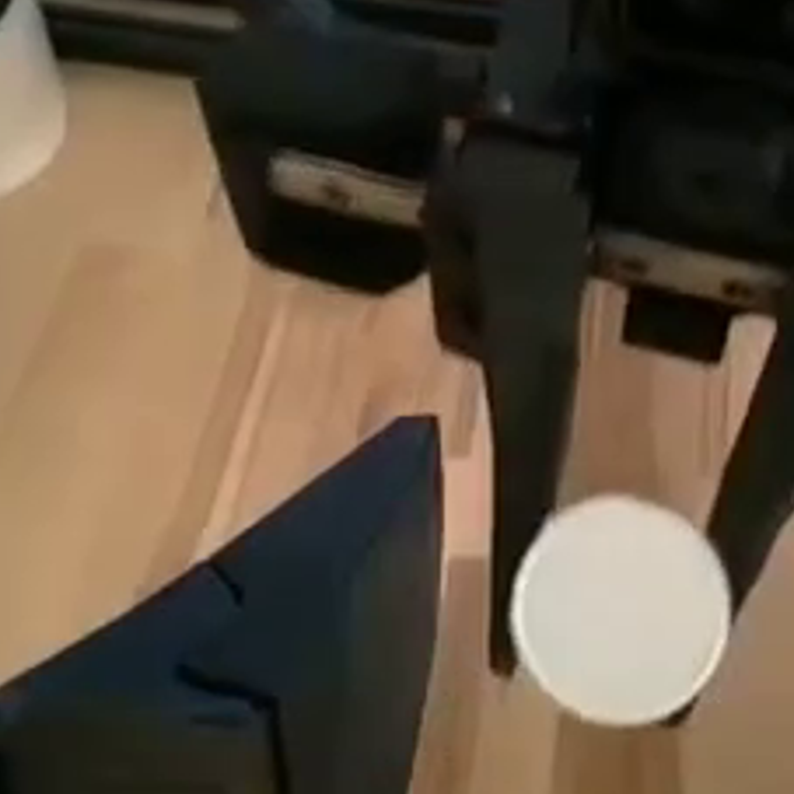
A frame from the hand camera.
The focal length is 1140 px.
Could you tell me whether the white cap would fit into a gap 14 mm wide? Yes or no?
no
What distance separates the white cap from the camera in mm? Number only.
133
